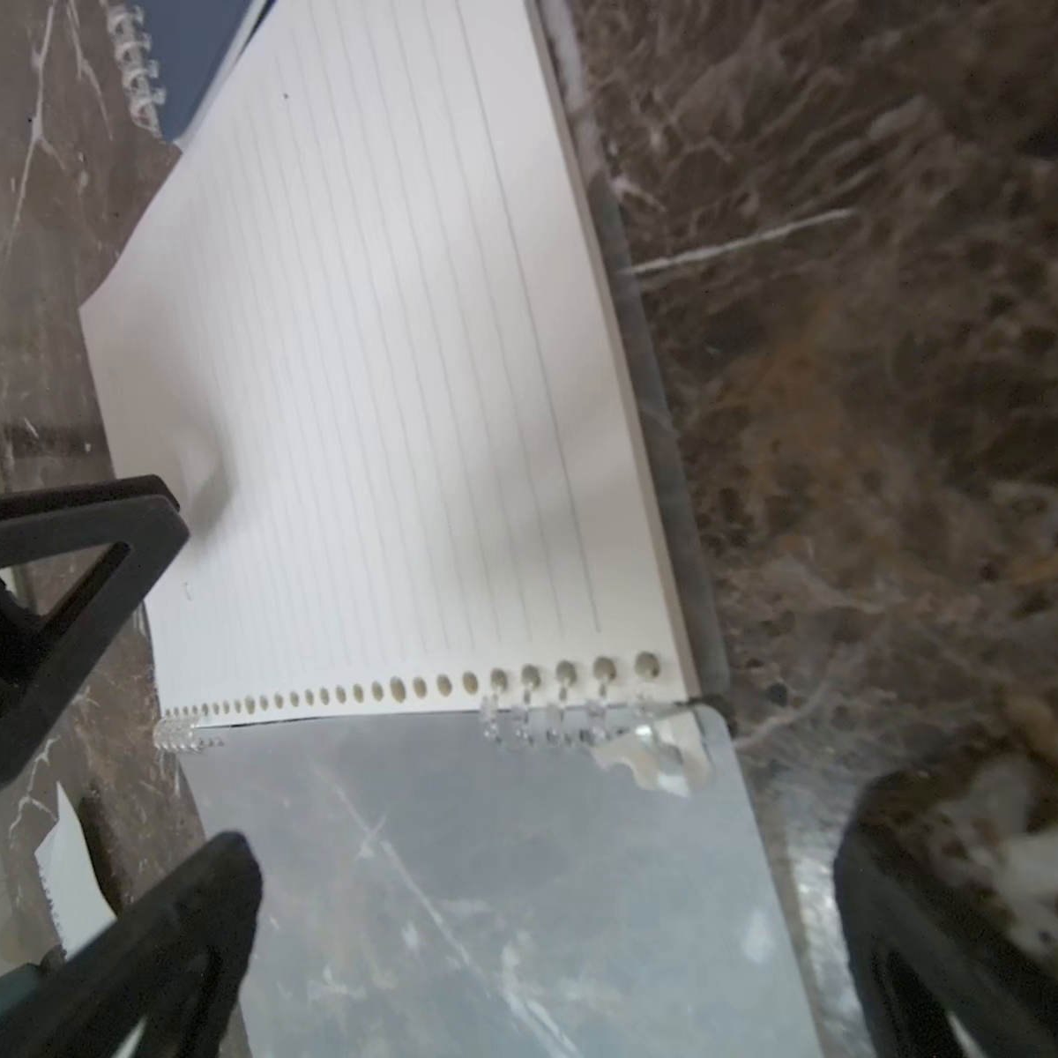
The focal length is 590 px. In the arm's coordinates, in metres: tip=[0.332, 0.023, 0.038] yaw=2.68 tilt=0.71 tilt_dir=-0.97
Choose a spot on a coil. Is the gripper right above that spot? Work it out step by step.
Coil: at (554, 715)
Where the gripper would land: (640, 775)
Error right in the picture: about -0.021 m
Error up in the picture: about 0.005 m
Picture right, in the arm's axes = (cos(yaw), sin(yaw)) = (cos(2.68), sin(2.68)) = (-0.895, 0.445)
Picture up, in the arm's axes = (-sin(yaw), cos(yaw)) = (-0.445, -0.895)
Move = error right * picture right + error up * picture up = -0.021 * (-0.895, 0.445) + 0.005 * (-0.445, -0.895) = (0.017, -0.014) m
Goal = tip + move = (0.332, 0.023) + (0.017, -0.014) = (0.349, 0.009) m
Distance to move = sqrt(0.017^2 + (-0.014)^2) = 0.022 m
Lined up (within 0.02 m)? 0.022 >= 0.02, so no
